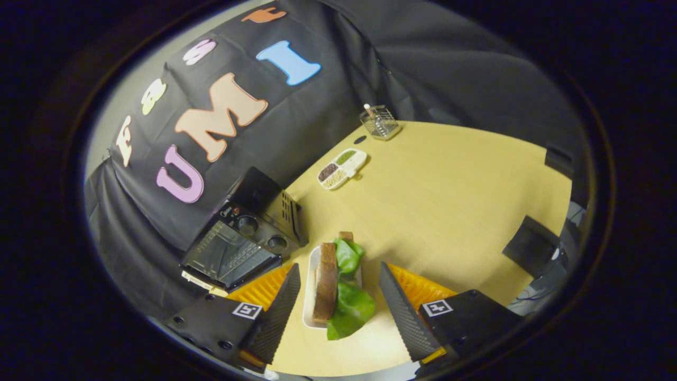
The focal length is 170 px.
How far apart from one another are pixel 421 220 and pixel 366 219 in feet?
0.330

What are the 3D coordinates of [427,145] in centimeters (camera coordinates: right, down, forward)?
(19.5, -13.8, 34.9)

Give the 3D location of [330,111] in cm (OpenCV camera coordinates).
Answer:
(-5.0, -40.4, 63.2)

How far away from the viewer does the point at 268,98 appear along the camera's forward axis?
531 mm

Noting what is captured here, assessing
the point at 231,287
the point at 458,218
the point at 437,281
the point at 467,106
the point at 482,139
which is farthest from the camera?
the point at 467,106

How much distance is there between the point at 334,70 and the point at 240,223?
2.378ft

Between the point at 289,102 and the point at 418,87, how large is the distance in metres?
0.606

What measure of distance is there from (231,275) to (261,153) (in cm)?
53.2

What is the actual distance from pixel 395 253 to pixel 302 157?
0.608m

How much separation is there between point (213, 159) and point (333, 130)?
0.540 meters

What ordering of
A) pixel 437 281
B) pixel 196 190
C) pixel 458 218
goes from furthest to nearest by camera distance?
pixel 196 190 > pixel 458 218 > pixel 437 281

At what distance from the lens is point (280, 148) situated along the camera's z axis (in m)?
0.649

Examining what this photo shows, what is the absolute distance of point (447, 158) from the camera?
0.282 m

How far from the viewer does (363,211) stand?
32.0cm

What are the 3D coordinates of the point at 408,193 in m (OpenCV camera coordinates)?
(0.113, -0.008, 0.285)

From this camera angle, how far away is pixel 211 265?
346 mm

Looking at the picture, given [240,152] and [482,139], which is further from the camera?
[240,152]

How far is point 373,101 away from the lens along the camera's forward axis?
66.5 cm

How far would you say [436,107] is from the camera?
646 millimetres

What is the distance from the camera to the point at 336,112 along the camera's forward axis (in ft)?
2.104

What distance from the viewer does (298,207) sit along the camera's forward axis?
47.9 cm

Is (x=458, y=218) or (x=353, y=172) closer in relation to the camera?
(x=458, y=218)

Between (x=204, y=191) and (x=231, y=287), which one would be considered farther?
(x=204, y=191)
